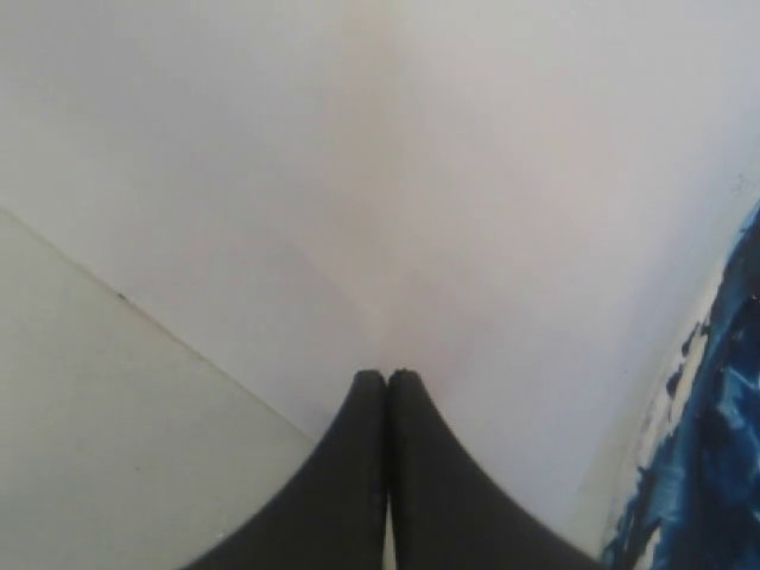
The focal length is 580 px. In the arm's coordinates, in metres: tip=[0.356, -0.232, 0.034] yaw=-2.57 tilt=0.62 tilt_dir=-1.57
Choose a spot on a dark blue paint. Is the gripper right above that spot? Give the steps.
Dark blue paint: at (697, 495)
Spot straight below the gripper: (367, 409)
Offset right in the picture ≈ 0.088 m
Offset up in the picture ≈ -0.024 m
Picture right, in the arm's axes = (cos(yaw), sin(yaw)) = (cos(-2.57), sin(-2.57)) = (-0.841, -0.541)
Picture up, in the arm's axes = (-sin(yaw), cos(yaw)) = (0.541, -0.841)
Move = offset right × picture right + offset up × picture up = 0.088 × (-0.841, -0.541) + (-0.024) × (0.541, -0.841) = (-0.087, -0.027) m
New position = tip + move = (0.356, -0.232) + (-0.087, -0.027) = (0.269, -0.259) m
Length of the move = √((-0.087)² + (-0.027)²) = 0.091 m
Lined up (within 0.02 m)? 0.091 ≥ 0.02, so no
